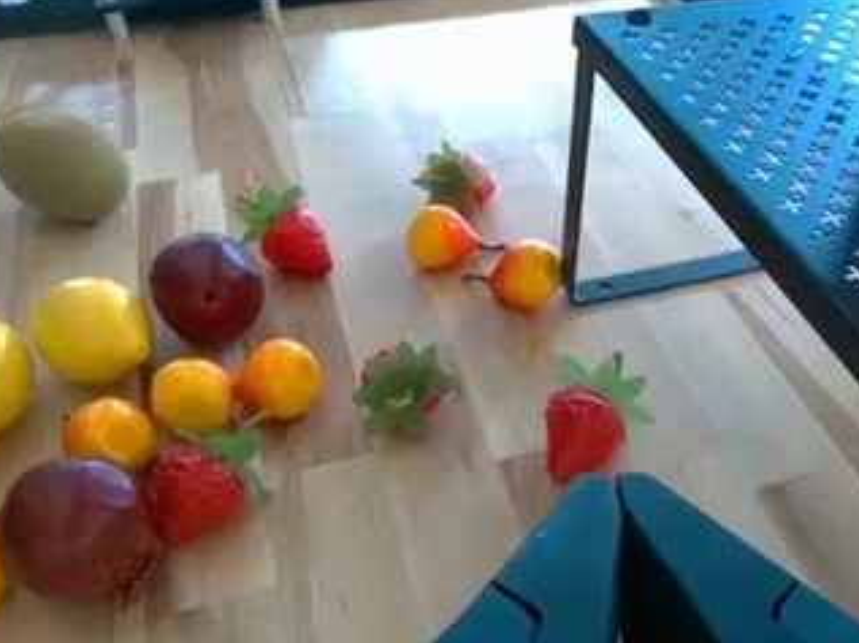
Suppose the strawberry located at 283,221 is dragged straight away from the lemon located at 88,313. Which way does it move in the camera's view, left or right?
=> right
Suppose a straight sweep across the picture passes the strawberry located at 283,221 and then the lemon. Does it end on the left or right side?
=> left
